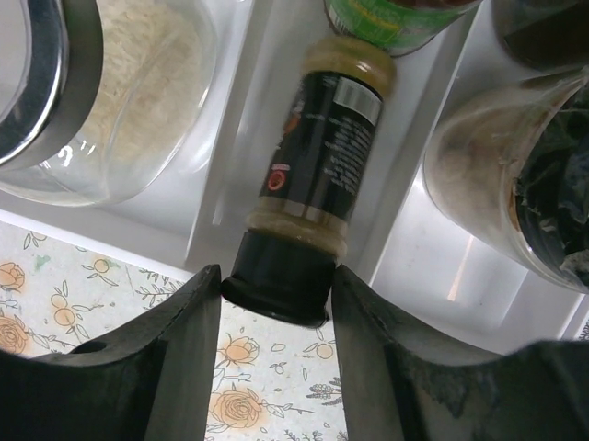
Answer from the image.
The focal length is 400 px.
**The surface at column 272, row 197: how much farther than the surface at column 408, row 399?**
0.080 m

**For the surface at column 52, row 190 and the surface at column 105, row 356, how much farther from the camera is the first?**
0.062 m

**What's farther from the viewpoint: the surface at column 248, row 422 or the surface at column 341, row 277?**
the surface at column 248, row 422

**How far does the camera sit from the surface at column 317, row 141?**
0.141 m

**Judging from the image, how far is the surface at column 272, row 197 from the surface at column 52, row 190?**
0.074 m

